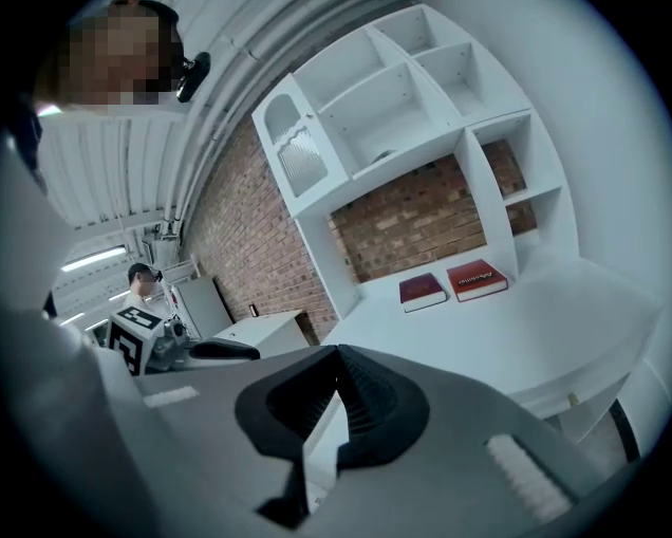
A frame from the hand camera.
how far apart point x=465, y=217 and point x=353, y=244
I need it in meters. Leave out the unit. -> 0.592
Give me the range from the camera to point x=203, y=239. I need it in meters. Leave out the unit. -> 1.857
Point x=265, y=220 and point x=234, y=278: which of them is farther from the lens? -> point x=234, y=278
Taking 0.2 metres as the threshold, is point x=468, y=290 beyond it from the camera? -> yes
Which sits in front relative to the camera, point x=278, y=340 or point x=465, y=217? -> point x=465, y=217
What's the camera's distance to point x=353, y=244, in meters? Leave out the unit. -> 0.898
